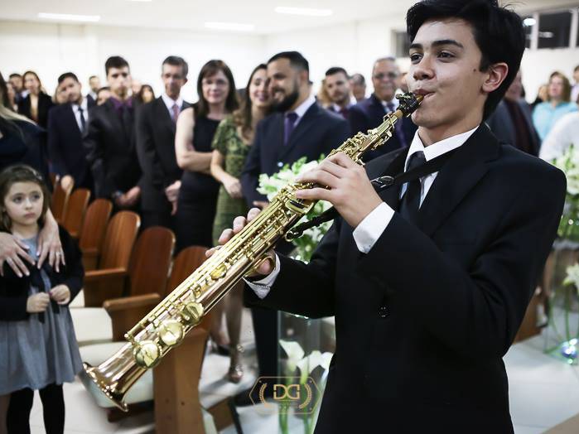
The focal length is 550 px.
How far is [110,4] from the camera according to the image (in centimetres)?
408

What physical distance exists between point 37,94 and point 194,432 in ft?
8.69

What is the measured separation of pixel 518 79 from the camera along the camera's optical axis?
4.87 meters

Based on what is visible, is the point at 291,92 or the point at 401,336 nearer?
the point at 401,336

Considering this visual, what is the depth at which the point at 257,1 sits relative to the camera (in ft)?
30.6

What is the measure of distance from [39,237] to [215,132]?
1.81 metres

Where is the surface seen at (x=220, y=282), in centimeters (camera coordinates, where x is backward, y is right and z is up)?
(-115, -14, -14)

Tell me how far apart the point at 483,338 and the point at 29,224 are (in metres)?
1.87

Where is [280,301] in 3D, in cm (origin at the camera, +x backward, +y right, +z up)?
(-129, -2, -20)

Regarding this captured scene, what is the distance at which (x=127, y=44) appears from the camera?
8201mm

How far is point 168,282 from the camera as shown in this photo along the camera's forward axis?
280 centimetres

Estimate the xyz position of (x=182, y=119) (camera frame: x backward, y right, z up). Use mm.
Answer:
(-3998, -778, 709)

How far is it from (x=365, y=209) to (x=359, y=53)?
44.7ft

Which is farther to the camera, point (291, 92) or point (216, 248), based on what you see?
point (291, 92)

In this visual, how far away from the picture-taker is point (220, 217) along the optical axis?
11.8 feet

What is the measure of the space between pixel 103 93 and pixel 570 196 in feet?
14.6

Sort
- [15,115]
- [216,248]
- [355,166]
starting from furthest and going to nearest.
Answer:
1. [15,115]
2. [216,248]
3. [355,166]

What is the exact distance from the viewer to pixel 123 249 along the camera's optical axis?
346 centimetres

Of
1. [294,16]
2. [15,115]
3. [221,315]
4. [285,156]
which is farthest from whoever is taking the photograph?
[294,16]

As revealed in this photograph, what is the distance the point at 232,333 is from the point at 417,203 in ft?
7.84

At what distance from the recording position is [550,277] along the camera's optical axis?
4.04 m

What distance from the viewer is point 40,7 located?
10.5 ft

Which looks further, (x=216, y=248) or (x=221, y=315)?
(x=221, y=315)
